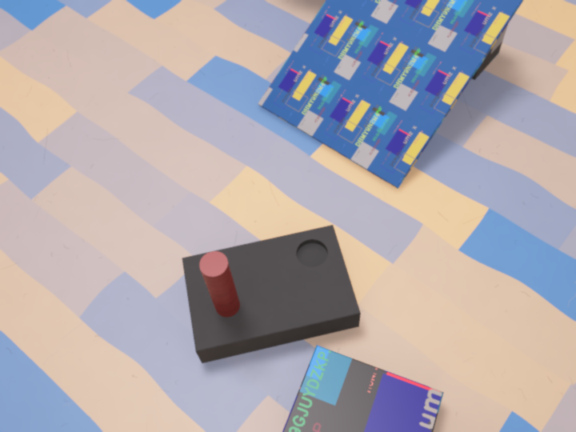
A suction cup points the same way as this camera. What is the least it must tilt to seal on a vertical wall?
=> 58°
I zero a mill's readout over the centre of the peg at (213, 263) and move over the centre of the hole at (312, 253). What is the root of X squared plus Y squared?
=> 6.6 centimeters
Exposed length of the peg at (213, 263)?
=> 5.7 centimeters
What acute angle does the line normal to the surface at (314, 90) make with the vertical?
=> 26°
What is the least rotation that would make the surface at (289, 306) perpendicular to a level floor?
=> 90°
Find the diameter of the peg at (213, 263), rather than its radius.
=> 1.6 centimeters
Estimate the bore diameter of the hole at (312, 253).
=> 2.1 centimeters
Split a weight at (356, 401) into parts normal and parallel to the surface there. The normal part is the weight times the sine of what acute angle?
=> 90°
